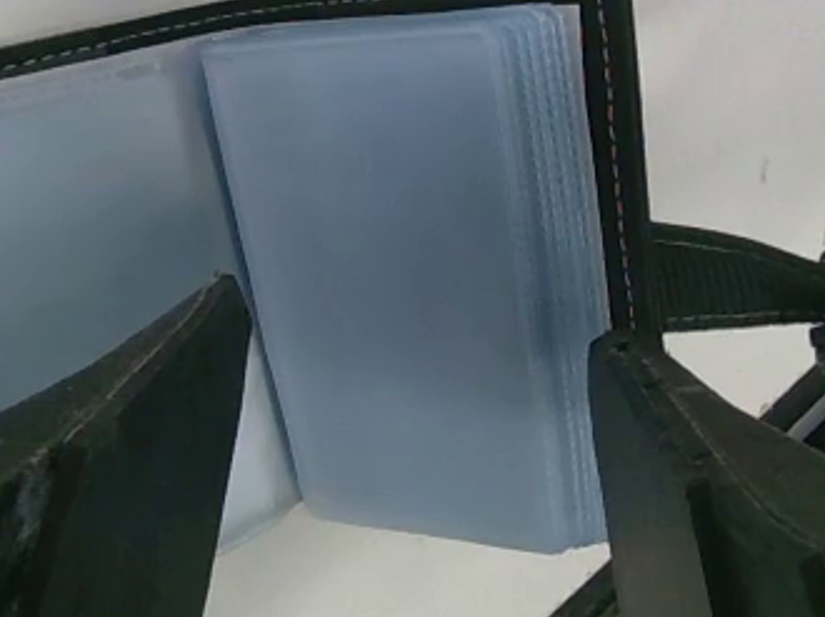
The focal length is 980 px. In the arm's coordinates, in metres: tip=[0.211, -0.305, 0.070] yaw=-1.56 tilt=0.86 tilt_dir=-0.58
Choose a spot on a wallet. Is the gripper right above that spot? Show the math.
Wallet: at (406, 156)
Where the gripper would land: (355, 320)
Error right in the picture ≈ 0.004 m
Error up in the picture ≈ 0.029 m
Picture right, in the arm's axes = (cos(yaw), sin(yaw)) = (cos(-1.56), sin(-1.56)) = (0.011, -1.000)
Picture up, in the arm's axes = (-sin(yaw), cos(yaw)) = (1.000, 0.011)
Move = error right × picture right + error up × picture up = 0.004 × (0.011, -1.000) + 0.029 × (1.000, 0.011) = (0.029, -0.004) m
Target = tip + move = (0.211, -0.305) + (0.029, -0.004) = (0.240, -0.309) m
Length of the move = √(0.029² + (-0.004)²) = 0.029 m
Lined up (within 0.02 m)? 0.029 ≥ 0.02, so no
